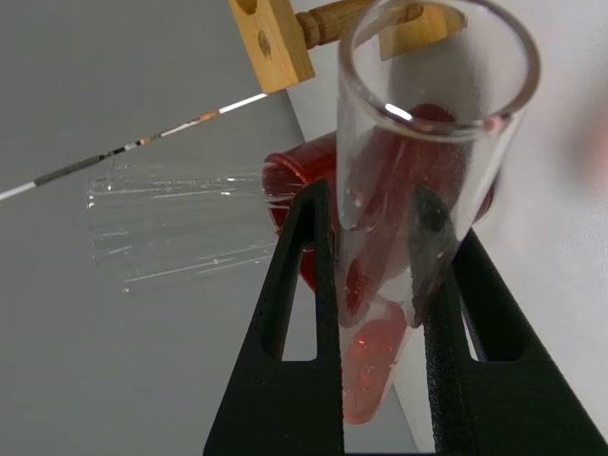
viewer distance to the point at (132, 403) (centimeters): 41.8
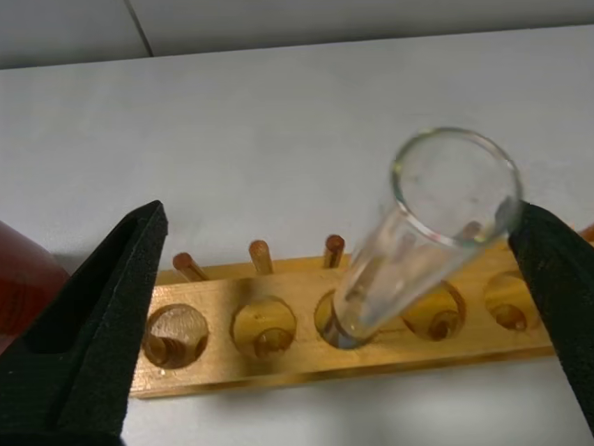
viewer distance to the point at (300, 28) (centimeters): 31.1
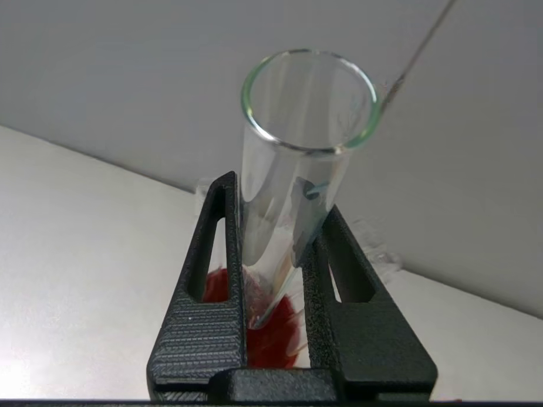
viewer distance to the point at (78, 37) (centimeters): 31.6
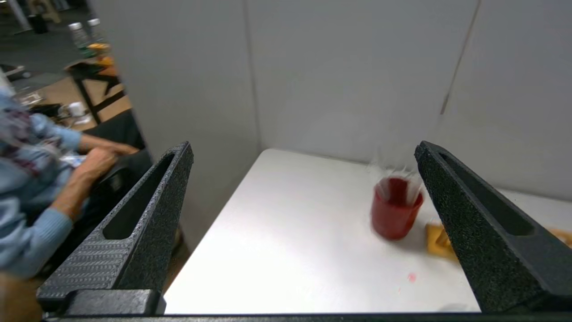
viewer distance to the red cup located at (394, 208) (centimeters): 46.5
